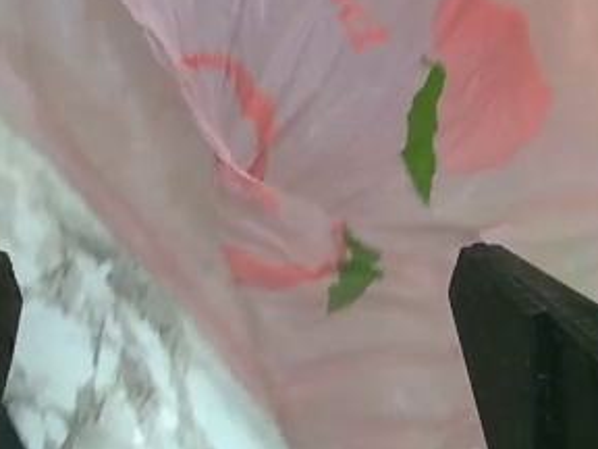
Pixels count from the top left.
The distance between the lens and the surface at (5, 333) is 0.143 m.
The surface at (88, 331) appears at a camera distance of 0.402 m.
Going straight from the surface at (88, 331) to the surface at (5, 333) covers 0.266 m.
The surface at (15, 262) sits 0.399 m from the camera.
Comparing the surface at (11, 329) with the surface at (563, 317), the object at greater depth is the surface at (11, 329).
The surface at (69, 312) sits 0.401 m from the camera.
